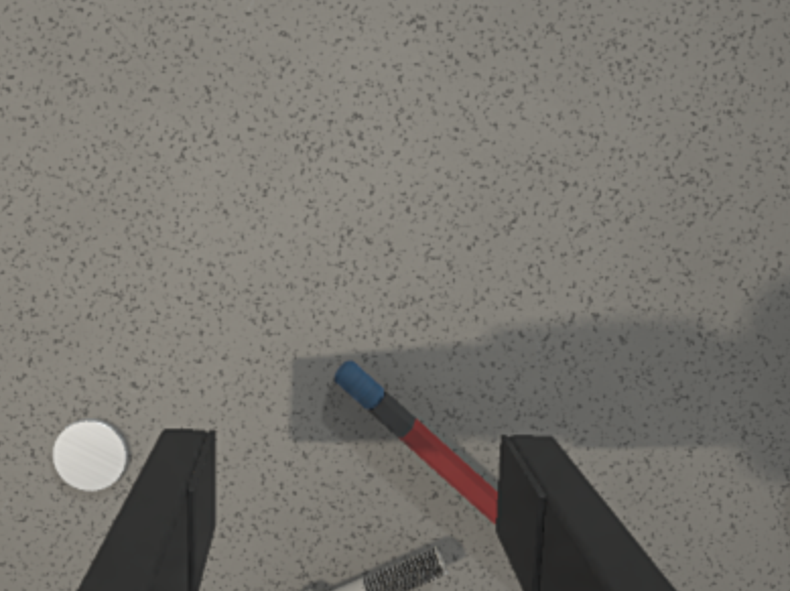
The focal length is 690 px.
Q: The pencil at column 417, row 437 is to the right of the end effector, true?
Options: Yes | No
A: Yes
Q: need to line the fingers up with the coin at column 90, row 453, which way, left or right?
Options: right | left
A: left
Q: Approach-axis distance from fingertips to the coin at column 90, row 453, please.
Options: 38 mm | 16 mm | 25 mm
A: 38 mm
Q: From the jaws, how far left or right is the spot at column 88, row 370?
Options: left 70 mm | right 70 mm
A: left 70 mm
